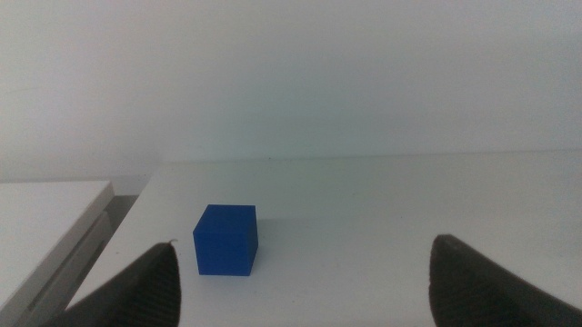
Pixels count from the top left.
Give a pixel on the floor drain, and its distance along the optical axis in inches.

This image doesn't seem to have a floor drain in it.

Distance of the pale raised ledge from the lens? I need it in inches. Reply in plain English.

Roughly 19.3 inches from the viewpoint.

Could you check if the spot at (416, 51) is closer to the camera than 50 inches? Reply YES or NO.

YES

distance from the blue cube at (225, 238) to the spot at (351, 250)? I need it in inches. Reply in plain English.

Roughly 5.4 inches in a straight line.

